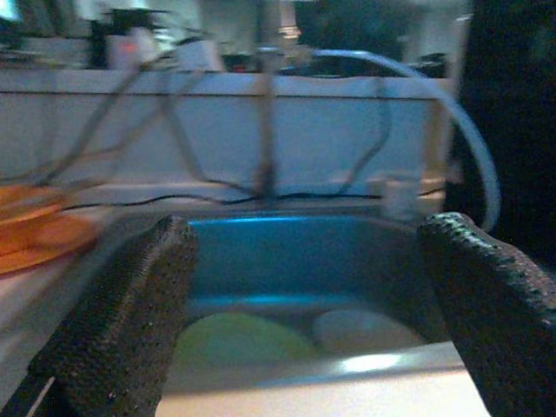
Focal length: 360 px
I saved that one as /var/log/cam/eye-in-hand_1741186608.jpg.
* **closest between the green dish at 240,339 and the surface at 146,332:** The surface at 146,332.
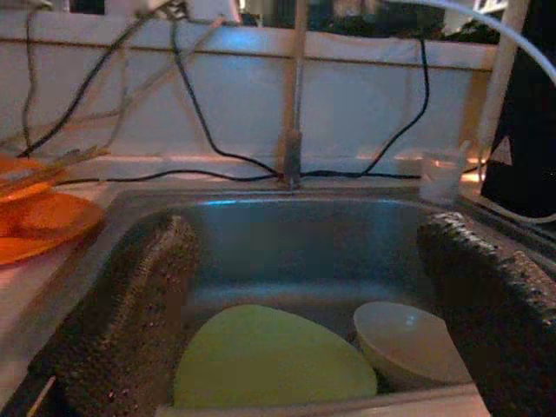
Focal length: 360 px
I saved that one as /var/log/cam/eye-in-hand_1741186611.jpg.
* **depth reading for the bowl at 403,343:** 0.46 metres.
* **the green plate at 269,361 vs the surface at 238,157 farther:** The surface at 238,157.
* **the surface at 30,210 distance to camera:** 0.38 metres.
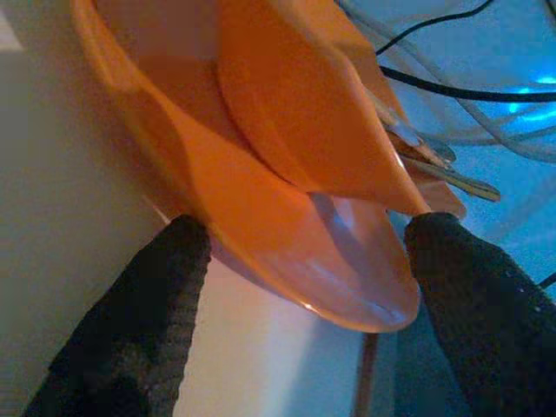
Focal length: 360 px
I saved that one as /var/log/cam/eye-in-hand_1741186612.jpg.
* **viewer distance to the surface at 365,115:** 0.09 metres.
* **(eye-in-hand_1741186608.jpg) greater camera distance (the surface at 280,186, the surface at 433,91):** The surface at 280,186.
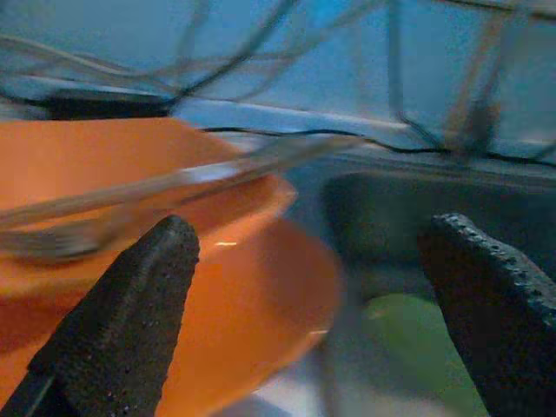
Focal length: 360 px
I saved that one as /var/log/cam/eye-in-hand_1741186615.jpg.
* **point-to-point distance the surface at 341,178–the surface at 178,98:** 0.23 metres.
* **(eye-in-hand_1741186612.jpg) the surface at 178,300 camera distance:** 0.07 metres.
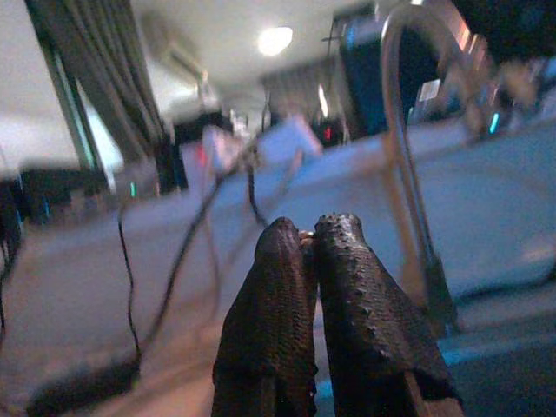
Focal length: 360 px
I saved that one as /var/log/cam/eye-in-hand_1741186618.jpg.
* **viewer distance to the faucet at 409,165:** 0.39 metres.
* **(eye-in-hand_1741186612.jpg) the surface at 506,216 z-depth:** 0.36 metres.
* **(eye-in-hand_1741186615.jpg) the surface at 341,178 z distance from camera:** 0.42 metres.
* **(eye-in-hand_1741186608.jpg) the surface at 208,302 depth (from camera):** 0.61 metres.
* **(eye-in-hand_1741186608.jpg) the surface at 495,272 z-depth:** 0.07 metres.
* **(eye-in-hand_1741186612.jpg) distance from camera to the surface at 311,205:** 0.15 metres.
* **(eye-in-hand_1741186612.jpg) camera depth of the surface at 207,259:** 0.09 metres.
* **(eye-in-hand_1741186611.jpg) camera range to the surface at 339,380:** 0.41 metres.
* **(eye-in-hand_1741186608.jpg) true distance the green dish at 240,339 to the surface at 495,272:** 0.51 metres.
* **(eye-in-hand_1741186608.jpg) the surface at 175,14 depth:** 0.62 metres.
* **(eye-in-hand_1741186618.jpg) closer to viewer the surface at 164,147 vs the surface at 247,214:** The surface at 247,214.
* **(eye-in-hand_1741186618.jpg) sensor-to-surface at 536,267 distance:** 0.44 metres.
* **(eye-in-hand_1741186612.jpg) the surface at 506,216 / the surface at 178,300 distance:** 0.38 metres.
